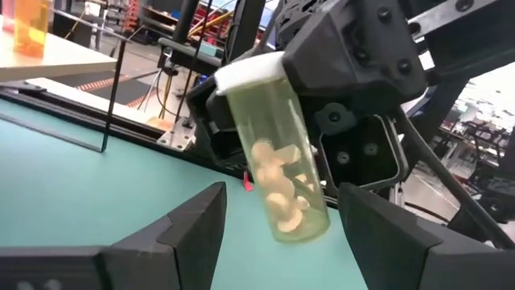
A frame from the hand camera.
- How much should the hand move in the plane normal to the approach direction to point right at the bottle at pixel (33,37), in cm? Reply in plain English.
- Move 22.6 cm to the left and 7.0 cm up.
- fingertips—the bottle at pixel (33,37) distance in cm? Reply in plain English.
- About 29.0 cm from the bottle at pixel (33,37).
